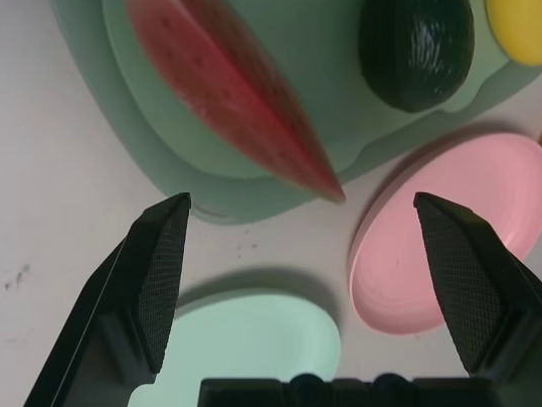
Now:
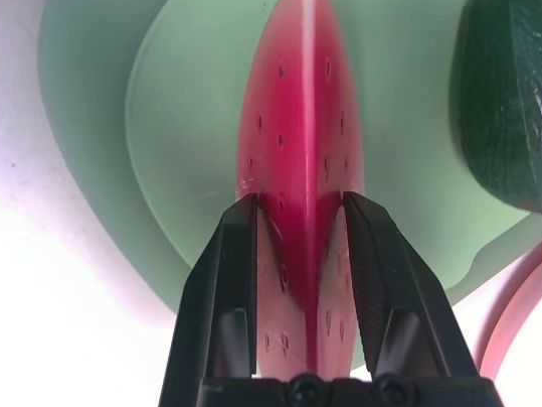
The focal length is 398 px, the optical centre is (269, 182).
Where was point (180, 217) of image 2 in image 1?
[134, 71]
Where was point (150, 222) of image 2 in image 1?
[109, 71]
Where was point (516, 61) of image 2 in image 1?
out of view
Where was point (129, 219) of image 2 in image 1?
[92, 65]
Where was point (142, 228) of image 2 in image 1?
[102, 75]
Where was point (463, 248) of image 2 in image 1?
[352, 140]
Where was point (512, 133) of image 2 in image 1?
[388, 41]
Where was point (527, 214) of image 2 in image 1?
[404, 122]
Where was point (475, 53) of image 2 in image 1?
out of view
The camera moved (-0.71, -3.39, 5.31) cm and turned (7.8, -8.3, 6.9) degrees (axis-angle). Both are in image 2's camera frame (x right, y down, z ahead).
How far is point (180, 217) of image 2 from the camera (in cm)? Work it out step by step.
Same point in image 1: (134, 71)
Lens distortion: small
With the camera's turn undone = (134, 71) rotated by (-7.8, 8.3, -6.9) degrees = (190, 143)
Shift in y = 143 - 217 = -74 px
Pixels from centre = 143 - 182 = -39 px
Depth = (focal length * move down - pixels from centre * move ahead) / shift = (398 * (-3.39) - (-39) * 5.31) / (-74) = (-1349.22 - (-207.09)) / (-74) = -1142.13 / (-74) = 15.4 cm
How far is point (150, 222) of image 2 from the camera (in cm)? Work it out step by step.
Same point in image 1: (109, 71)
Lens distortion: small
With the camera's turn undone = (109, 71) rotated by (-7.8, 8.3, -6.9) degrees = (168, 146)
Shift in y = 146 - 222 = -76 px
Pixels from centre = 146 - 182 = -36 px
Depth = (focal length * move down - pixels from centre * move ahead) / shift = (398 * (-3.39) - (-36) * 5.31) / (-76) = (-1349.22 - (-191.16)) / (-76) = -1158.06 / (-76) = 15.2 cm
